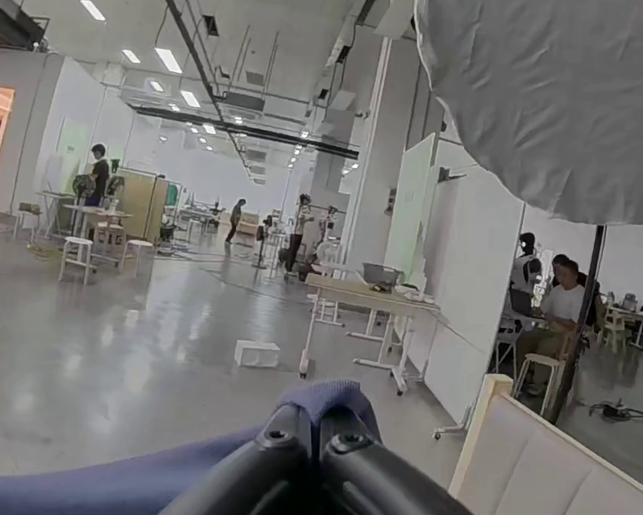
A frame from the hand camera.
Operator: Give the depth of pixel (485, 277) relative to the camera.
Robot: 2.66 m
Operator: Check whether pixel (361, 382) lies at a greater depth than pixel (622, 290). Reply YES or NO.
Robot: NO
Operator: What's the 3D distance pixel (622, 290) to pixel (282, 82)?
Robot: 8.10 m
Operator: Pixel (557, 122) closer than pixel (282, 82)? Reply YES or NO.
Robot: YES
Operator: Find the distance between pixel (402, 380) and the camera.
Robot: 3.28 m
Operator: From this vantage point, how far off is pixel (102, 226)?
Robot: 5.26 m
